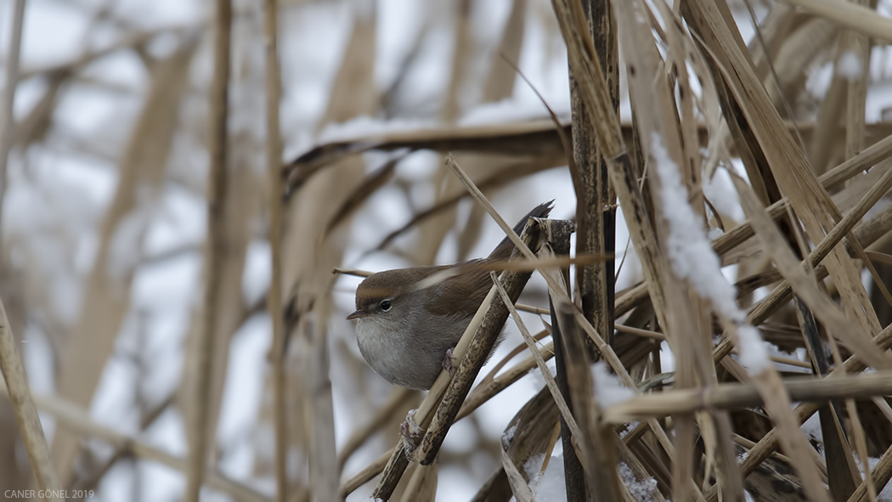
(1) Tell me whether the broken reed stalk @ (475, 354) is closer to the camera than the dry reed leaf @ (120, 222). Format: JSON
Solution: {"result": true}
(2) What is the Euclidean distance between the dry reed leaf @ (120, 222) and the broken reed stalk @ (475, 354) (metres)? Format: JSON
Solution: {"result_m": 0.420}
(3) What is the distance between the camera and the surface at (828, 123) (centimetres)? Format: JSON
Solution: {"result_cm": 61.3}
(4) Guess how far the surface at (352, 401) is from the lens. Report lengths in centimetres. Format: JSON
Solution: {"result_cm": 89.1}
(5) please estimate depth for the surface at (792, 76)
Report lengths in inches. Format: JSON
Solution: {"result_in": 26.6}
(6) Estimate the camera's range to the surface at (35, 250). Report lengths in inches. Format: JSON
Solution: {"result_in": 34.8}
